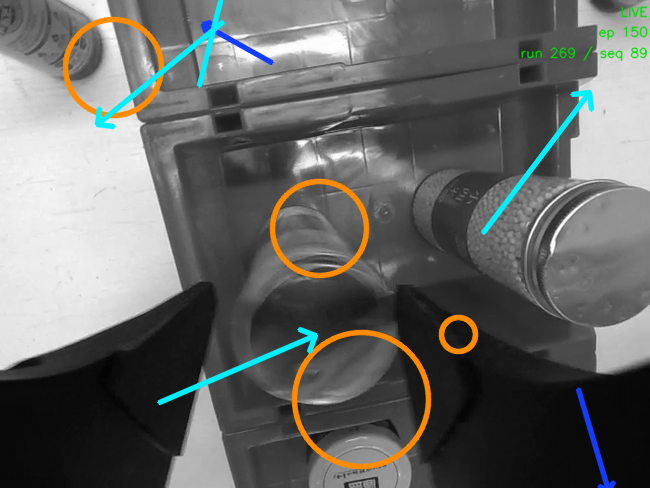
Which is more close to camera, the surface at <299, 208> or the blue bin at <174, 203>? The blue bin at <174, 203>
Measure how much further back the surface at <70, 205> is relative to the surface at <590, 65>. Approx. 9.7 cm
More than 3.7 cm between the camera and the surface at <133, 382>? Yep
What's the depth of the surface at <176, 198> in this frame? Approx. 17.4 cm
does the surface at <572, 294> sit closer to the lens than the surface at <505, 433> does Nope
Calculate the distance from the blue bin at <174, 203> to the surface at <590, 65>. Approx. 19.6 cm
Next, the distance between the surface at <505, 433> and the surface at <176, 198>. Approx. 15.3 cm
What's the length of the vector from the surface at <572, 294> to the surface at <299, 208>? Approx. 17.5 cm
